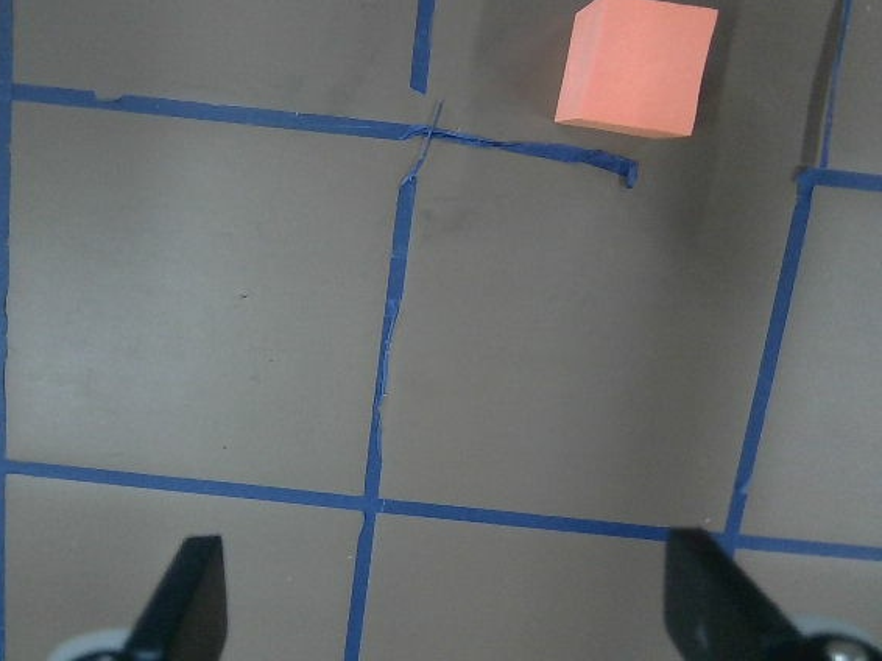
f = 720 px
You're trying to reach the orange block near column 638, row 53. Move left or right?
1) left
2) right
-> 2) right
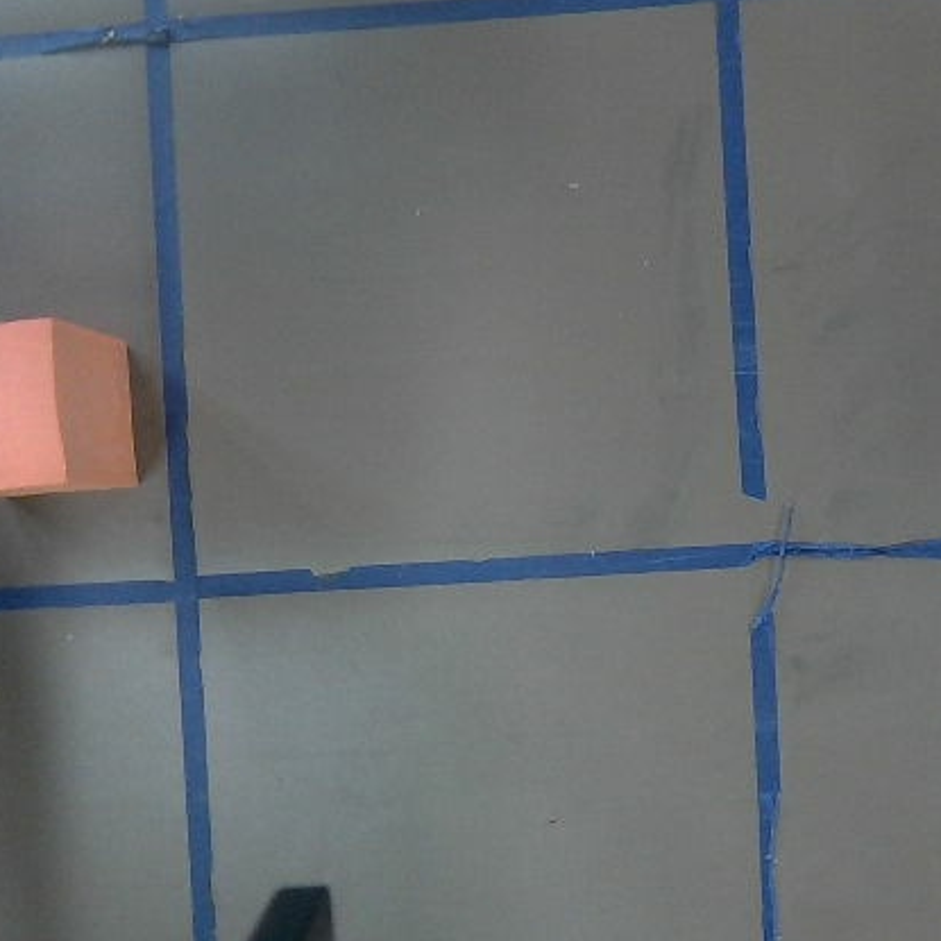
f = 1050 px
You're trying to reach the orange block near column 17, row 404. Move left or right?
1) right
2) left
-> 2) left
